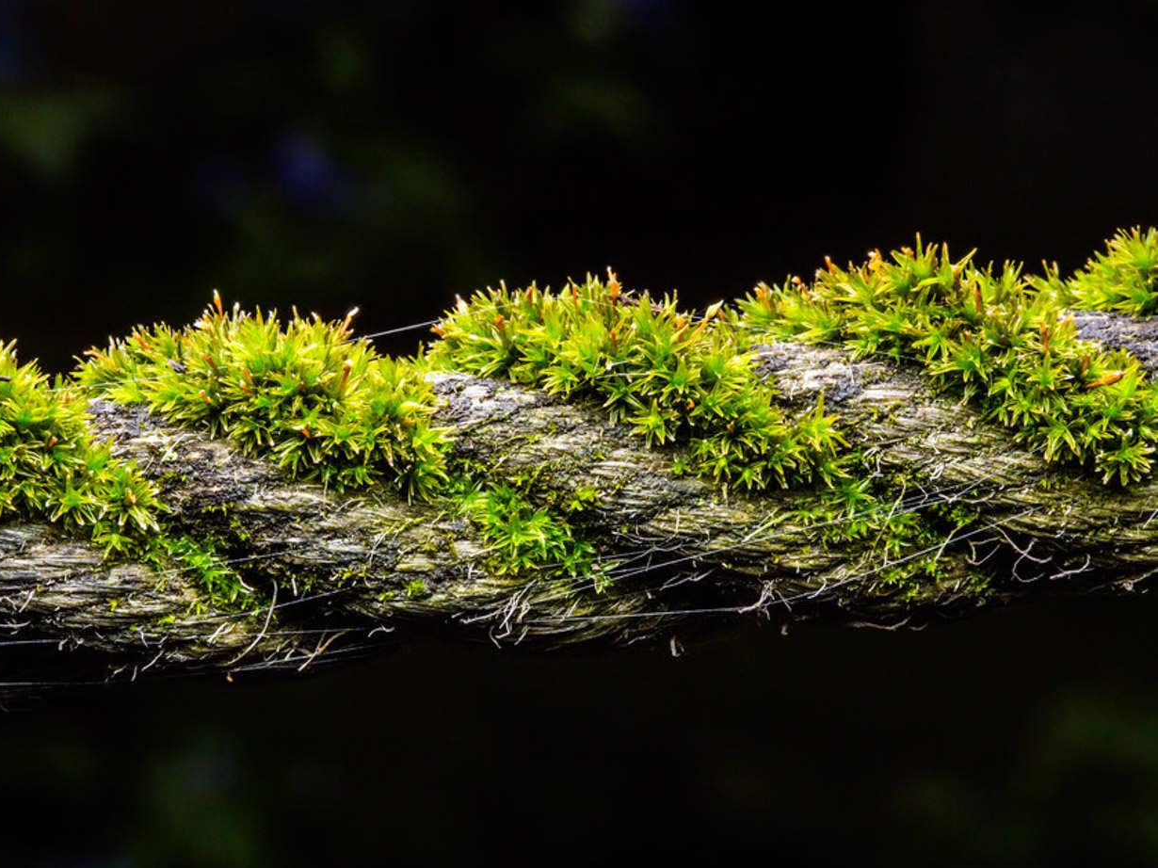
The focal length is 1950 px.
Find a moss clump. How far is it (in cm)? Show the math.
Pixel: (643, 375)
Edges: (459, 301), (835, 453)
Size in pixels = √((835 - 459)² + (453 - 301)²) = 406 px
Actual size ≈ 4.2 cm
Distance = focal length × actual size / size in pixels = 1950 × 4.2 / 406 = 20.2 cm
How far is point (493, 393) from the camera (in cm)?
20.5
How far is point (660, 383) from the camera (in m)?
0.201
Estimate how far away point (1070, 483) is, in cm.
20.6
